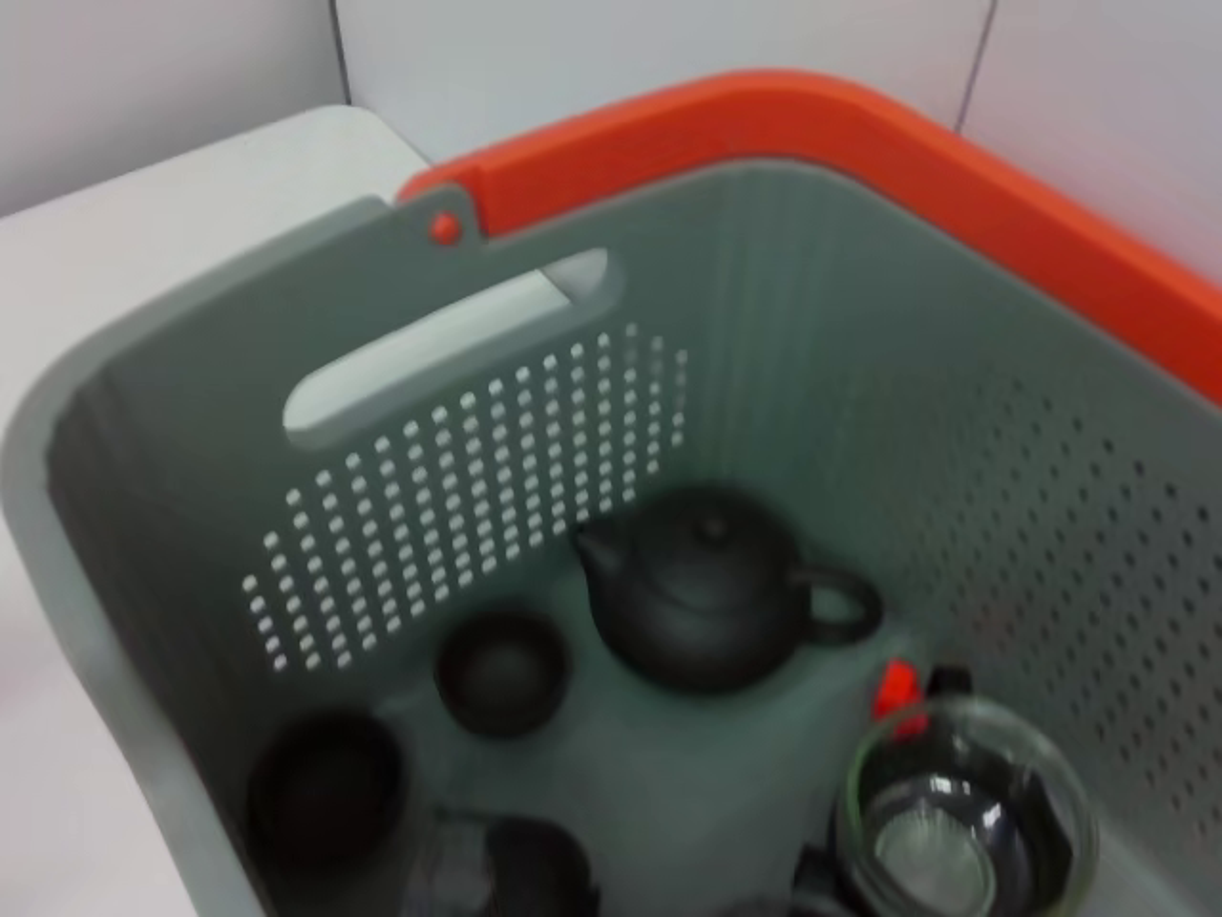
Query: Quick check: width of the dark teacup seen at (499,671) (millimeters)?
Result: 44 mm
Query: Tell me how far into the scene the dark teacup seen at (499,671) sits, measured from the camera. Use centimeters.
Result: 40.5 cm
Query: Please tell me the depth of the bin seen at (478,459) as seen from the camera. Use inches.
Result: 14.5 in
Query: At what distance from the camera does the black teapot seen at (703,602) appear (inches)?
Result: 15.0 in
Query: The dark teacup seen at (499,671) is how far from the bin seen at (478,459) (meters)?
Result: 0.083 m
